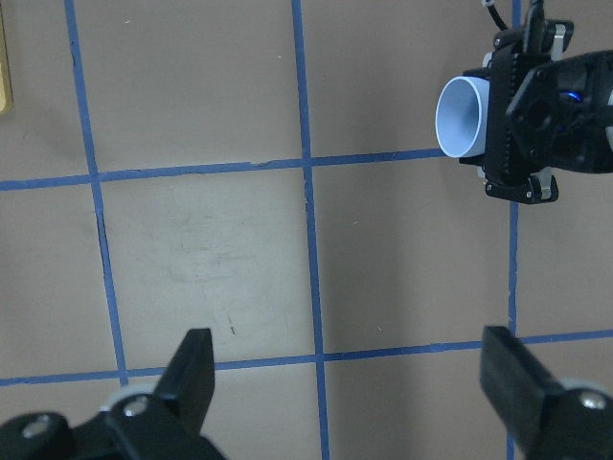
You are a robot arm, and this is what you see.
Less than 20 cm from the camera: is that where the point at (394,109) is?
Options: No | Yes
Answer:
No
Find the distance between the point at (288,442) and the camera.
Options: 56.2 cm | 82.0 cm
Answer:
56.2 cm
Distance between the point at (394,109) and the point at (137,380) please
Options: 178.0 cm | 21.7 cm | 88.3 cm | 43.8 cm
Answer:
43.8 cm
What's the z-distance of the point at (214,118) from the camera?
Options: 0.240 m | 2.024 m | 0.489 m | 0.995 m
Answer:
0.489 m
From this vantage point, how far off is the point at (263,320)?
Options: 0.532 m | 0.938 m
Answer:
0.532 m
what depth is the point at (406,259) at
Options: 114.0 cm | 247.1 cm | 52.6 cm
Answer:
52.6 cm
